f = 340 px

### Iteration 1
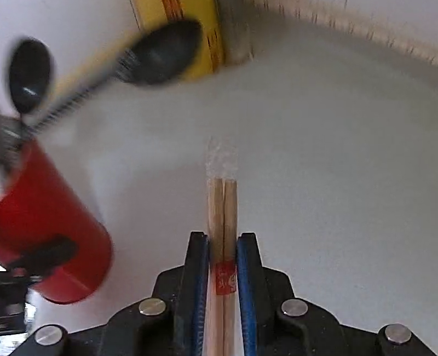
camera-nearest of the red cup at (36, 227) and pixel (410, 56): the red cup at (36, 227)
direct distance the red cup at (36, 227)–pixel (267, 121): 26 cm
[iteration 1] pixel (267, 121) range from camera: 36 cm
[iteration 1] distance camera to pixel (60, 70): 33 cm

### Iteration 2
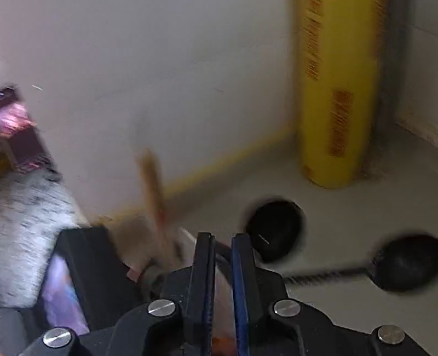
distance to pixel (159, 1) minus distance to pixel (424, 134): -17 cm
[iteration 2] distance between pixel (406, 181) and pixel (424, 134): 8 cm
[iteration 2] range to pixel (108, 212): 38 cm
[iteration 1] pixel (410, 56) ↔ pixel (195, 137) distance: 26 cm
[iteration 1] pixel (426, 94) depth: 33 cm
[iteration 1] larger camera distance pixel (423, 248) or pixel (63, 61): pixel (63, 61)
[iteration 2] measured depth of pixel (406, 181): 45 cm
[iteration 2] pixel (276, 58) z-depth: 39 cm
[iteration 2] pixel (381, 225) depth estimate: 40 cm
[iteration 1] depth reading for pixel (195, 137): 36 cm
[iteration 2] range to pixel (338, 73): 34 cm
